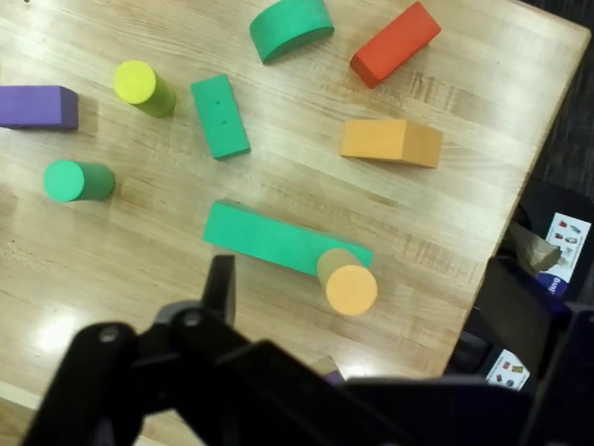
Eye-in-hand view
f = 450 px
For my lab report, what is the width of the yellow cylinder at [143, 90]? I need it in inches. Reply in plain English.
Width-wise, the yellow cylinder at [143, 90] comes in at 1.3in.
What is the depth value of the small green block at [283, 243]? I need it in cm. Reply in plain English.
Relative to the camera, the small green block at [283, 243] sits at a depth of 40.4cm.
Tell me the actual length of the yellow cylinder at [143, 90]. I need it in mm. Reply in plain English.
Lengthwise, the yellow cylinder at [143, 90] comes in at around 63mm.
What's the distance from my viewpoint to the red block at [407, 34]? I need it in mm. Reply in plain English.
The red block at [407, 34] has a depth from the camera of 423mm.
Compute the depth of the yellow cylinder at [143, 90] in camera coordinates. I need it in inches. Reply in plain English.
The yellow cylinder at [143, 90] appears at a camera distance of 15.7in.
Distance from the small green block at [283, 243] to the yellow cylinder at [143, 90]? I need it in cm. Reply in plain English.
The straight-line distance between the yellow cylinder at [143, 90] and the small green block at [283, 243] is 18.2cm.
